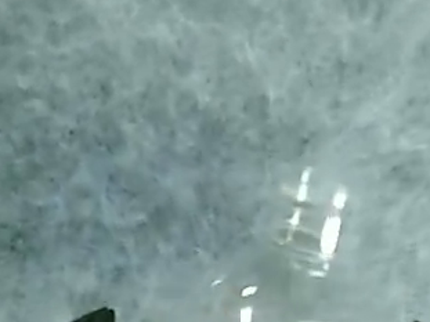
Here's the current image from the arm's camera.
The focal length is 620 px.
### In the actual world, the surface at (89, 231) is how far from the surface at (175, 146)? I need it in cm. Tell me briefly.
Estimated: 2.5 cm.

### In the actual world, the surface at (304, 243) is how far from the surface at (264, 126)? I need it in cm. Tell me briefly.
Estimated: 2.6 cm.

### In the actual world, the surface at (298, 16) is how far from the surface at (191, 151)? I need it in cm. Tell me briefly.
Estimated: 3.3 cm.

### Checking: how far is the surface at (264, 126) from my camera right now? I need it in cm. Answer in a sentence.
It's about 12.7 cm away.

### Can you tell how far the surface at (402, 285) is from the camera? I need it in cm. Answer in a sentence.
It's about 13.4 cm away.

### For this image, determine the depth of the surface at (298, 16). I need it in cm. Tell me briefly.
12.4 cm or so.

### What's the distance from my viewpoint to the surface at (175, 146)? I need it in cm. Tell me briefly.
Around 12.6 cm.

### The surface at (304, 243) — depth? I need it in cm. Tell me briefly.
About 13.1 cm from the camera.

